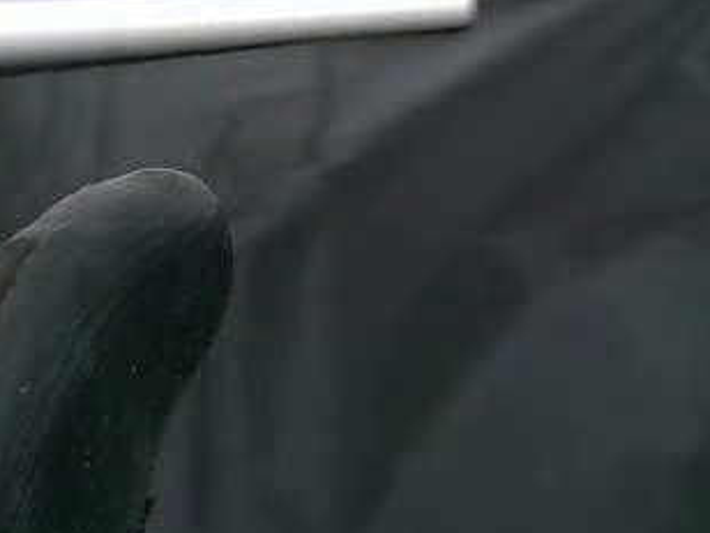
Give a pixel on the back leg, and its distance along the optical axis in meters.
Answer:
(125, 28), 0.547 meters

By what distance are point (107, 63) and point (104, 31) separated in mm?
20

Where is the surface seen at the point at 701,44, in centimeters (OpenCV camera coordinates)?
(18.2, -11.5, 47.5)

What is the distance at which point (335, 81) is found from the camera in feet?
1.617

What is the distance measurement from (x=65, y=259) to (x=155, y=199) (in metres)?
0.015

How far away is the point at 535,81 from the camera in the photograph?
1.484ft

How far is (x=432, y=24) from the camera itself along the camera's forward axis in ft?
1.814

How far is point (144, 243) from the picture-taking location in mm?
82

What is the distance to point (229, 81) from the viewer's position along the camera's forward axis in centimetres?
50.5

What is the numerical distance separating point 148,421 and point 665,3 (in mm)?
510

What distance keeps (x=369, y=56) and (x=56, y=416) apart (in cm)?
48.0

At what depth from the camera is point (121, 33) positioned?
0.547 m

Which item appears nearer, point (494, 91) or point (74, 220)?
point (74, 220)

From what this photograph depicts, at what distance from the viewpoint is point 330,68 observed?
51.1 centimetres

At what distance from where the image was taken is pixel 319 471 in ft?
0.770

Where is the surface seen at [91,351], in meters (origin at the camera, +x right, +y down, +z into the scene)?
(-0.019, 0.006, 0.071)
